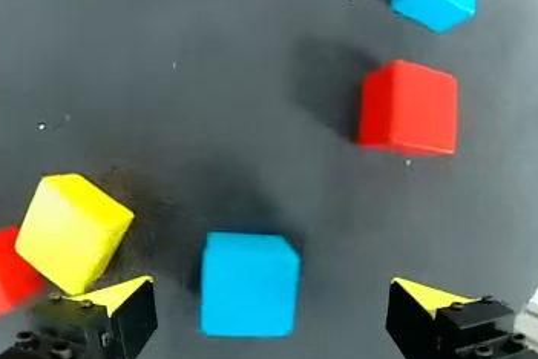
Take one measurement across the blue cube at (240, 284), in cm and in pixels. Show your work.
Physical size: about 3.0 cm
Opposite edges: (200, 282), (297, 288)
Size in the image = sqrt((297 - 200)^2 + (288 - 282)^2) = 97 px
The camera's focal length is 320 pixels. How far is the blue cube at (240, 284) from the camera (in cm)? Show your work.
Depth = focal length * physical size / size in the image = 320 * 3.0 / 97 = 9.9 cm
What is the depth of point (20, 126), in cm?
11.0
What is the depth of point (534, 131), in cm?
15.1
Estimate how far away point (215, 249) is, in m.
0.098
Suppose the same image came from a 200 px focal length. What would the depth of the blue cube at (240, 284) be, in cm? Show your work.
Depth = focal length * physical size / size in the image = 200 * 3.0 / 97 = 6.2 cm
